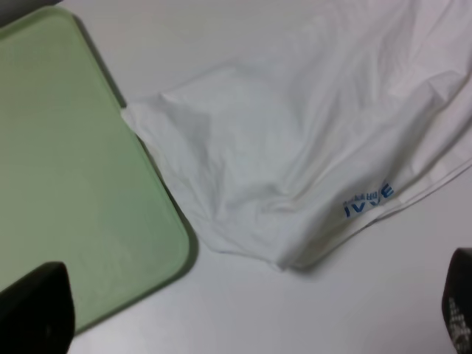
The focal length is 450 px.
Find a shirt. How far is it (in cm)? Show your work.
Position in the image: (295, 147)
Edges: (284, 34), (383, 218)
Span in the image = √((383 - 284)² + (218 - 34)²) = 209 px
Actual span ≈ 23.2 cm
Depth = focal length · actual span / span in the image = 450 · 23.2 / 209 = 50.0 cm
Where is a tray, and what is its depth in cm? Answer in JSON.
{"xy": [74, 185], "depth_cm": 48.7}
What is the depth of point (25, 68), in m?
0.54
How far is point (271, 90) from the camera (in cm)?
49.2
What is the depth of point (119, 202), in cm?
47.4
